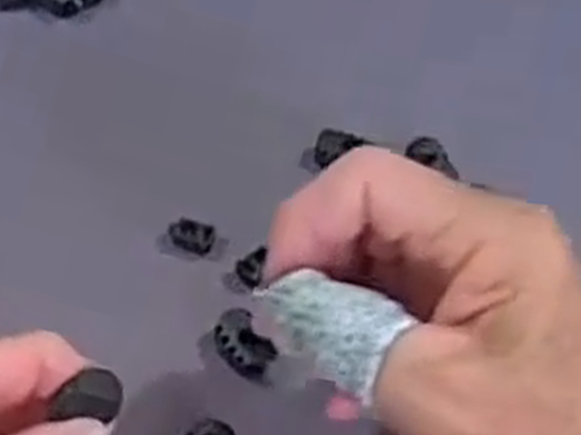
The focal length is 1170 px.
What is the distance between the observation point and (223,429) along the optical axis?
0.359 m

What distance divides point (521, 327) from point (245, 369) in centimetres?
11.8

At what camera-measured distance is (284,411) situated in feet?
1.228

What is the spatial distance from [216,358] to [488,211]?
0.386 feet

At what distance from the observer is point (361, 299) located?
29.9 cm

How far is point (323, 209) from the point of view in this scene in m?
0.310

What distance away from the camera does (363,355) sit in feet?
0.944

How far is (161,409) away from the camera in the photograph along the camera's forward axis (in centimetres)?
36.3

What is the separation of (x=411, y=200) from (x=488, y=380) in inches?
1.99

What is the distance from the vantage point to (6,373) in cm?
29.7

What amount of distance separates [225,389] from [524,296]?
0.392 ft

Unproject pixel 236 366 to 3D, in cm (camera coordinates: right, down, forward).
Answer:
(-1.7, 4.8, 37.7)

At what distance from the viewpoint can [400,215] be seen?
30.4 cm

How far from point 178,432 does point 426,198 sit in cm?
11.5

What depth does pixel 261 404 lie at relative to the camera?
372mm

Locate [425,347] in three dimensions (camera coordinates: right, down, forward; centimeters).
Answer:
(3.3, 3.2, 28.5)

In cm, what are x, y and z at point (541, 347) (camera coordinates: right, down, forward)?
(6.0, 3.1, 28.4)

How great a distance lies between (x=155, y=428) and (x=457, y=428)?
11.3cm
